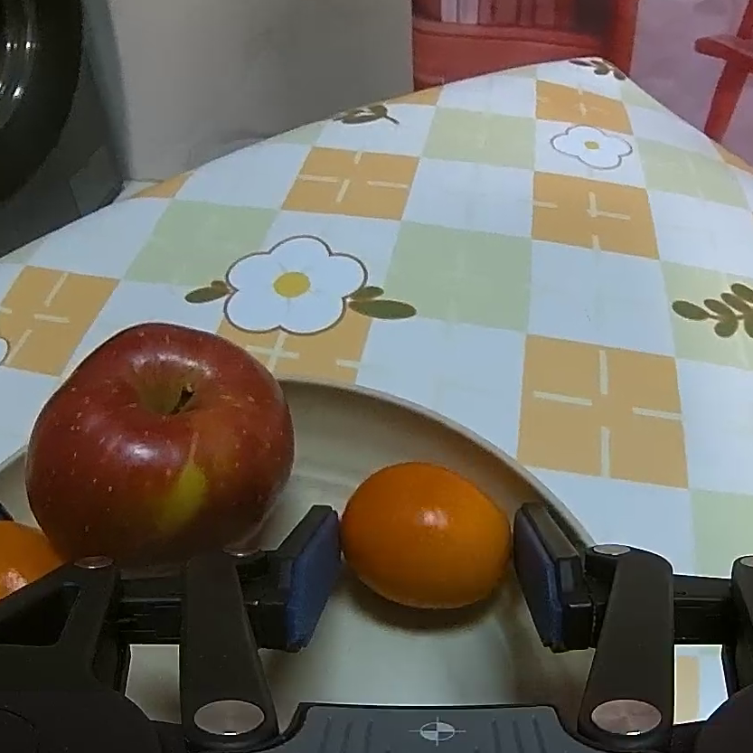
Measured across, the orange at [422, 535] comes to 38 mm.
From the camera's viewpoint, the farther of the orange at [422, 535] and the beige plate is the beige plate.
